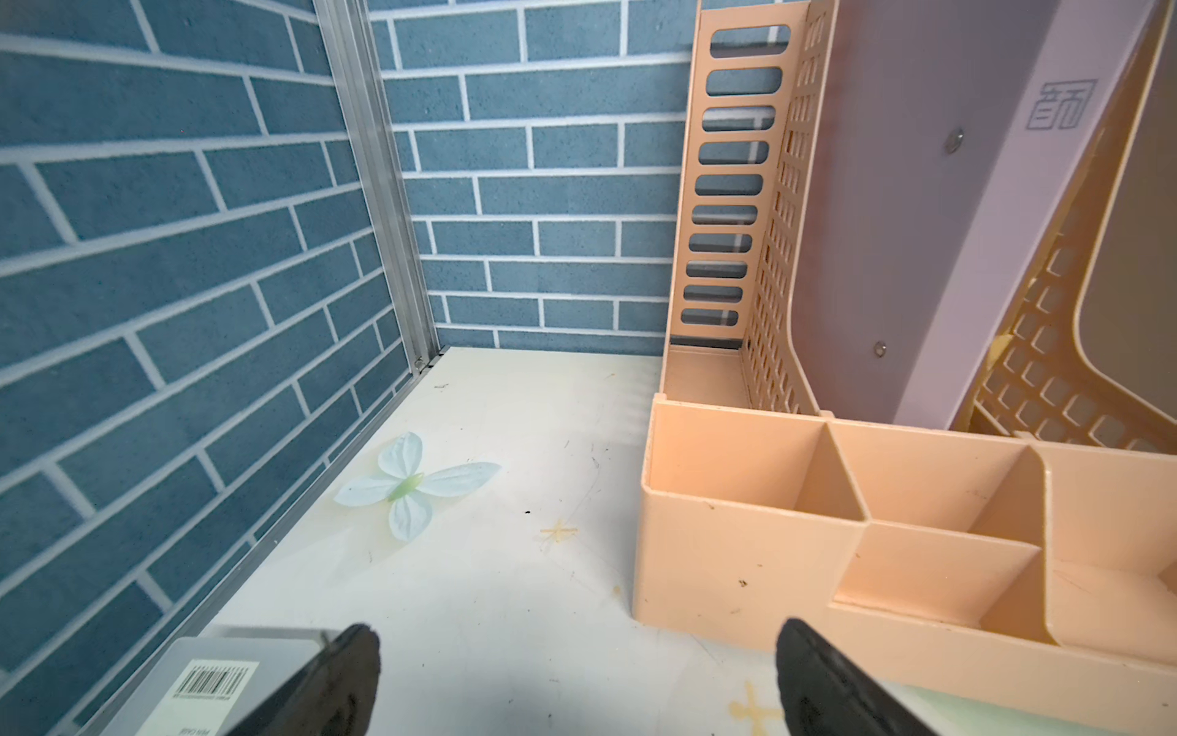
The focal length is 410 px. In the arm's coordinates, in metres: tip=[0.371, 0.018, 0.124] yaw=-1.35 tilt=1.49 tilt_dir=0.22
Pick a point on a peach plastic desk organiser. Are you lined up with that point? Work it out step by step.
Peach plastic desk organiser: pixel (978, 560)
Going straight down, the gripper lands: below the image
Error right in the image ~ 0.169 m
Error up in the image ~ 0.059 m
Image right, in the arm's axes = (cos(yaw), sin(yaw)) = (cos(-1.35), sin(-1.35)) = (0.219, -0.976)
Image up, in the arm's axes = (-sin(yaw), cos(yaw)) = (0.976, 0.219)
Move = error right * image right + error up * image up = 0.169 * (0.219, -0.976) + 0.059 * (0.976, 0.219) = (0.095, -0.152) m
New position = tip + move = (0.371, 0.018) + (0.095, -0.152) = (0.466, -0.134) m
Length of the move = sqrt(0.095**2 + (-0.152)**2) = 0.179 m
Lined up (within 0.02 m)? 0.179 >= 0.02, so no
